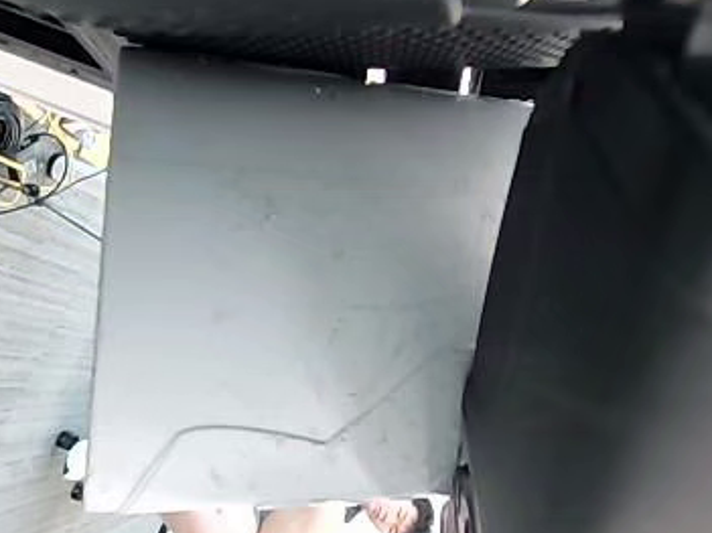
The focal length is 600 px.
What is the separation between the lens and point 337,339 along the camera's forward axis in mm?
87

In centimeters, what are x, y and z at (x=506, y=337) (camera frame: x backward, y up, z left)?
(-6.8, -0.8, -1.7)

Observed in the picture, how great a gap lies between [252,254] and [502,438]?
40mm

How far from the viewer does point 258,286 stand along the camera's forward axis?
85 millimetres

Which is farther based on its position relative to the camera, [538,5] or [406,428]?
[406,428]

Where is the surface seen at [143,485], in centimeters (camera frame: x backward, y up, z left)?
(-8.8, -3.1, 3.1)

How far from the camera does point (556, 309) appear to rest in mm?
57

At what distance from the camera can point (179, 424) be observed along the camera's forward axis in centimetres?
8.8

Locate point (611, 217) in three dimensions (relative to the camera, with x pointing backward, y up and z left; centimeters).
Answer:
(-4.9, 0.4, -2.1)

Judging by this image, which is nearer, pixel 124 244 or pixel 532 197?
pixel 532 197

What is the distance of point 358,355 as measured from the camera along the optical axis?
8.7cm

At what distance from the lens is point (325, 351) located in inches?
3.42

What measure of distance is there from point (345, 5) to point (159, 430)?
0.211 feet

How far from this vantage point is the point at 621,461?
0.175ft

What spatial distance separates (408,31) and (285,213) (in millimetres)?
32

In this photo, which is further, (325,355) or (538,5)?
(325,355)

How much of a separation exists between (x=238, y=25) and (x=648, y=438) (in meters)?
0.057

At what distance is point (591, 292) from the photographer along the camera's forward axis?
53 millimetres

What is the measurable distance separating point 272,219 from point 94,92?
1.410ft

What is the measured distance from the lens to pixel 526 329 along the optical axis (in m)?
0.063

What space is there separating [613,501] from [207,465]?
0.187 feet
